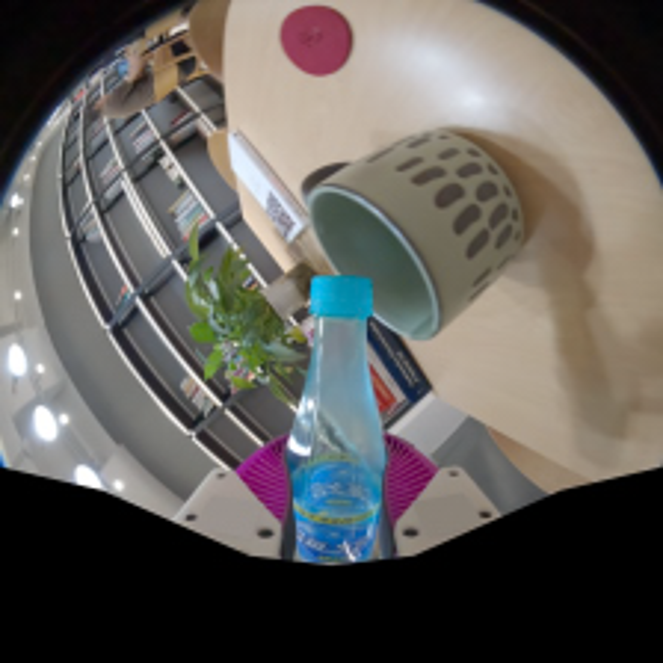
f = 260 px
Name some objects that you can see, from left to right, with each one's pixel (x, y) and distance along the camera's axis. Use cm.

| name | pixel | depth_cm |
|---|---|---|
| wooden chair | [217, 146] | 60.0 |
| white sign with QR code | [285, 214] | 42.3 |
| dark blue book | [389, 344] | 43.6 |

